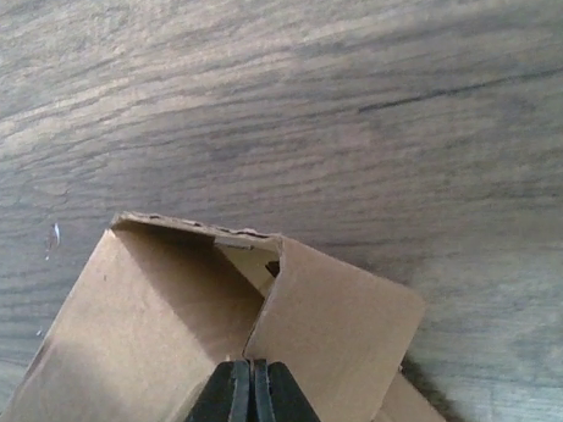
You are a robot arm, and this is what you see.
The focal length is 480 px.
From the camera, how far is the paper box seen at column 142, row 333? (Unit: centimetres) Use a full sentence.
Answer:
The paper box seen at column 142, row 333 lies at roughly 11.5 centimetres from the camera.
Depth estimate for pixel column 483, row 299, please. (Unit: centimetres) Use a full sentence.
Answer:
Relative to the camera, pixel column 483, row 299 sits at a depth of 17.4 centimetres.
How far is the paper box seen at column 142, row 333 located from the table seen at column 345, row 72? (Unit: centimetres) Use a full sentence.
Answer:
The direct distance between the paper box seen at column 142, row 333 and the table seen at column 345, row 72 works out to 13.3 centimetres.
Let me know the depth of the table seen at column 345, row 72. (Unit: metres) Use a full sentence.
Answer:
The distance between the lens and the table seen at column 345, row 72 is 0.197 metres.
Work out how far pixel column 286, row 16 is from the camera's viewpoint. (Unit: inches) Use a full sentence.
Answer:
Relative to the camera, pixel column 286, row 16 sits at a depth of 8.2 inches.
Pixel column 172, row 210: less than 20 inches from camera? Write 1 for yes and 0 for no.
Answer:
1
